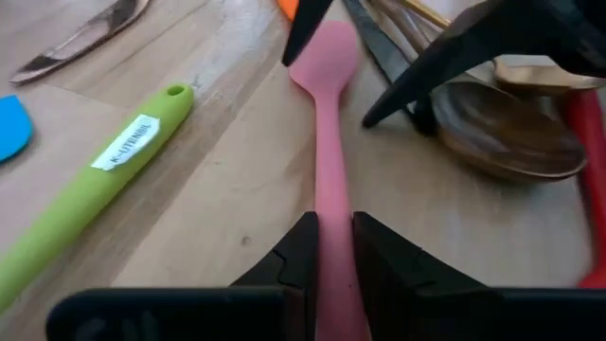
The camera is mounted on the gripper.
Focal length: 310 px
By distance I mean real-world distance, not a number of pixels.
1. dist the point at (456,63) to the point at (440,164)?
4.5 cm
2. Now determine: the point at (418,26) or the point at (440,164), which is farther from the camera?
the point at (418,26)
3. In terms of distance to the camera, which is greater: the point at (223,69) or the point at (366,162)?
the point at (223,69)
